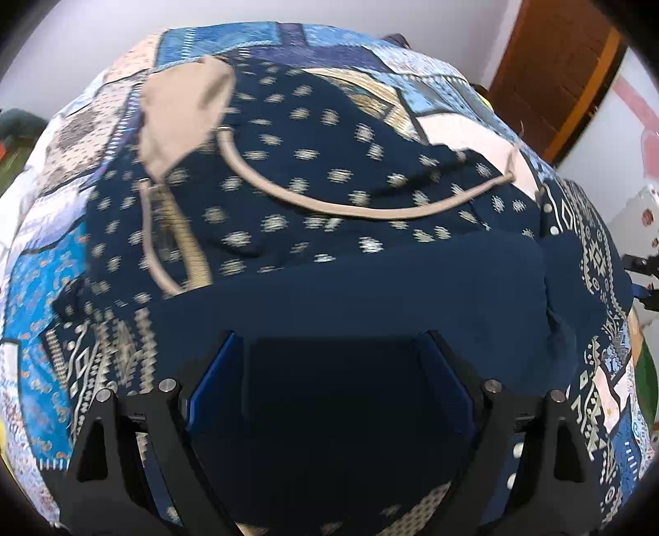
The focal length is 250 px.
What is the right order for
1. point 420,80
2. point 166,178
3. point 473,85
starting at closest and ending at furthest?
point 166,178 < point 420,80 < point 473,85

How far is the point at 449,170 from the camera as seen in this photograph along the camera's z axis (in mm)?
149

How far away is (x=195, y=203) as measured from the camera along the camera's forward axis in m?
0.126

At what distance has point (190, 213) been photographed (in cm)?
12.7

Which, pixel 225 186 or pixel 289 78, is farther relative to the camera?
pixel 289 78

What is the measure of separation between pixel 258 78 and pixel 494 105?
2180mm

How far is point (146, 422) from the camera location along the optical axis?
5.0cm

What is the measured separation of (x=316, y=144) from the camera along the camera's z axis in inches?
5.83

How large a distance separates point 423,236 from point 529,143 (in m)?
1.899

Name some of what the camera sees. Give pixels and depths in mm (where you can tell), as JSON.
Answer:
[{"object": "tan hood", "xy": [181, 103], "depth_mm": 143}, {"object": "large navy garment", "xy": [350, 289], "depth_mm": 122}, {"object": "blue patchwork quilt", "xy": [41, 256]}, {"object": "wooden door", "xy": [552, 70]}]

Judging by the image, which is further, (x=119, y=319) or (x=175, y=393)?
(x=119, y=319)

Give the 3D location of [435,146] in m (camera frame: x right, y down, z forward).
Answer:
(0.070, -0.080, 0.144)

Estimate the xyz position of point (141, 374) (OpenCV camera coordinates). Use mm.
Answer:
(-130, 75, 126)

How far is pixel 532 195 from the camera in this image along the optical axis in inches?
6.02

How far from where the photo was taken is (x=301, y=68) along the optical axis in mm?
204

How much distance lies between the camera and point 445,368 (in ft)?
0.270

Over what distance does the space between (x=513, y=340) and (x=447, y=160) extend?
4.69 inches

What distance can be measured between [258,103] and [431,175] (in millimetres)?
136
